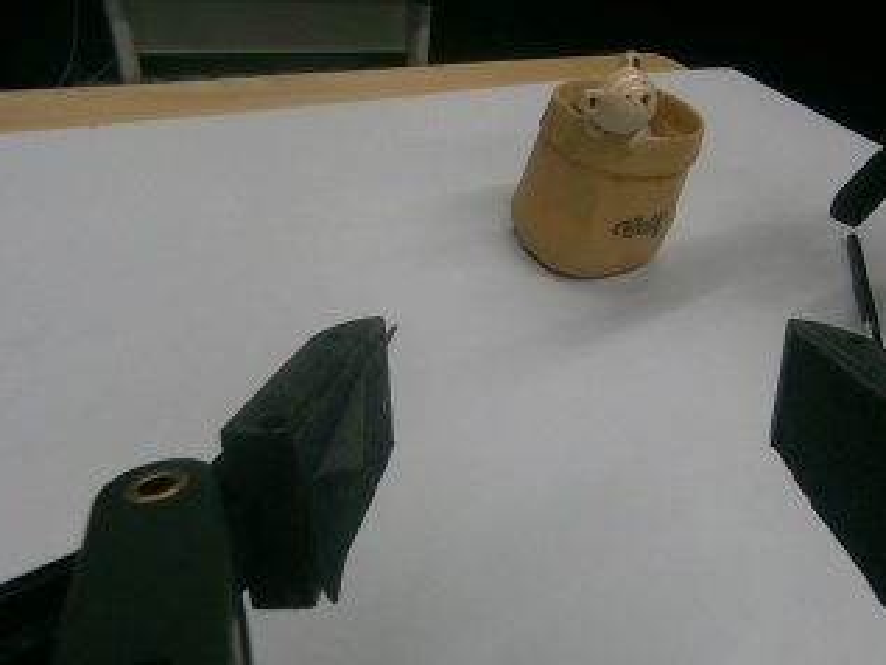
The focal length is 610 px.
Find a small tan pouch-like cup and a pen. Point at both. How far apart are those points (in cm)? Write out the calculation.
Small tan pouch-like cup: at (596, 194), depth ≈ 28.1 cm
Pen: at (867, 317), depth ≈ 33.3 cm
Offset in the image plane ≈ 16.6 cm
Depth offset = 33.3 − 28.1 = 5.2 cm
Distance = √(offset in the image plane² + depth offset²) = √(16.6² + 5.2²) = 17.4 cm
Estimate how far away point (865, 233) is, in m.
0.419
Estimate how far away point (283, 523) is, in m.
0.066
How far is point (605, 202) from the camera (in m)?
0.283
